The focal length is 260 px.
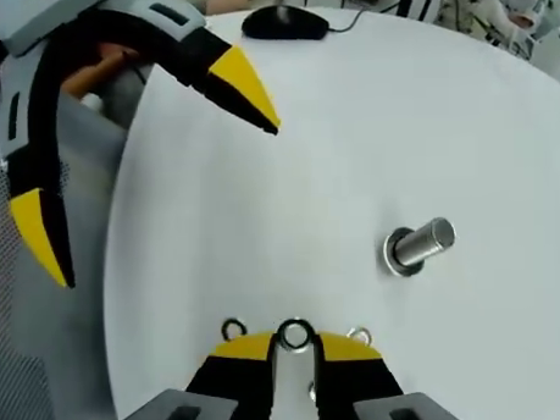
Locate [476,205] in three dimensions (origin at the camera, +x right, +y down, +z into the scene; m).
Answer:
(0.184, -0.006, 0.193)

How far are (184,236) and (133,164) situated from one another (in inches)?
3.82

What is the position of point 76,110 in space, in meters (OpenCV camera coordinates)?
(-0.197, -0.099, 0.179)

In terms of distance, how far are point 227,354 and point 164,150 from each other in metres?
0.199

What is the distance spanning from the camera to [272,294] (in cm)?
17.4

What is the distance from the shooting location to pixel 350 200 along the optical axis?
0.647 feet

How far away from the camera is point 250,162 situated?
0.694 ft

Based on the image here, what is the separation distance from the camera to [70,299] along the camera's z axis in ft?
0.547

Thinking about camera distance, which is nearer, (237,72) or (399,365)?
(237,72)

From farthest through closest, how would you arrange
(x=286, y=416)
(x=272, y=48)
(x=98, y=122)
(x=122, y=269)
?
(x=272, y=48), (x=98, y=122), (x=122, y=269), (x=286, y=416)

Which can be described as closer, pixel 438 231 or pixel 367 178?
pixel 438 231

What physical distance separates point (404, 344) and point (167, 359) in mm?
177

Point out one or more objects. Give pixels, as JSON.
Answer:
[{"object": "small washer", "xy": [295, 333]}]

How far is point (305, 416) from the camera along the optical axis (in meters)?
0.140

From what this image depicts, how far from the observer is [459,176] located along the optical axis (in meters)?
0.203

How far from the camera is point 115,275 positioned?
0.181 m

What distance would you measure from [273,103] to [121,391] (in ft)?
0.973

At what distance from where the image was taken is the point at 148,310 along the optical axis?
171mm
